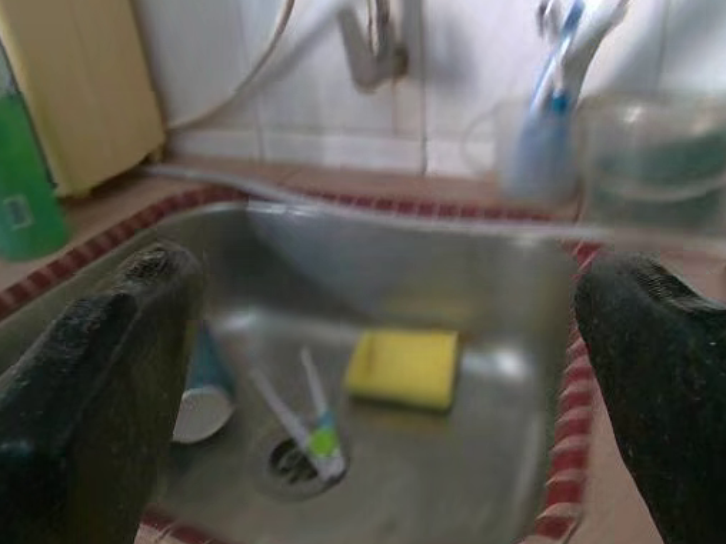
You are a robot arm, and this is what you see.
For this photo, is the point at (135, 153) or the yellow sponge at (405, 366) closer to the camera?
The yellow sponge at (405, 366).
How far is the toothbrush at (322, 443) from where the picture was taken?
0.488 m.
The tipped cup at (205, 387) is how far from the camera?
0.472 m.
